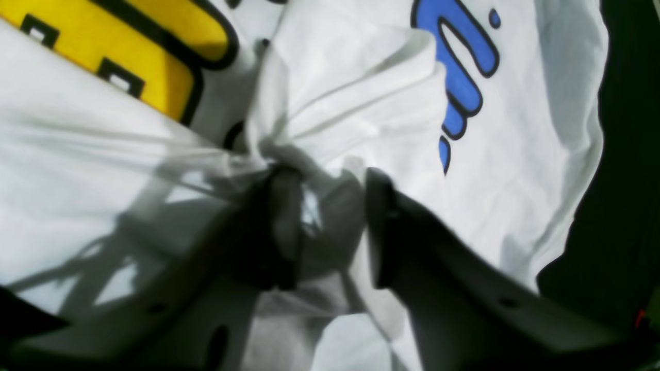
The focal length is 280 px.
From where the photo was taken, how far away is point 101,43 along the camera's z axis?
78 millimetres

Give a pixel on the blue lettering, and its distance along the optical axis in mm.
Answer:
(459, 77), 148 mm

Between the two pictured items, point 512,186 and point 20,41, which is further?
point 512,186

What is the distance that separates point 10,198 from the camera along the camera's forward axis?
7.6 centimetres

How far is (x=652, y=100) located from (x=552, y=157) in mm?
272

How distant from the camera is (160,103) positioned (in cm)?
8.8

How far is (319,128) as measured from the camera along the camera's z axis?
3.89 inches

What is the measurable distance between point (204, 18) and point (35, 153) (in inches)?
2.42

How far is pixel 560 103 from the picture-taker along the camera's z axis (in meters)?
0.191

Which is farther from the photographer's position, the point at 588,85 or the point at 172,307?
the point at 588,85

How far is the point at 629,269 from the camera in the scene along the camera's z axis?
0.337m

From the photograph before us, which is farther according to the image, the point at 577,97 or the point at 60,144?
the point at 577,97

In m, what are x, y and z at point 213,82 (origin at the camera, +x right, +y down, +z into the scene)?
(-0.039, -0.035, 0.095)

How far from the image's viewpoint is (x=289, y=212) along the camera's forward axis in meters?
0.083

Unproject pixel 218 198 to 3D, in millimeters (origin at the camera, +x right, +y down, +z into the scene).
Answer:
(-36, 4, 91)

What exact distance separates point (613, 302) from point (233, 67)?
18.39 inches

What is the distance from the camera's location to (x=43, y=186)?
3.11 inches

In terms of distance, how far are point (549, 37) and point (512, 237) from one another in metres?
0.132
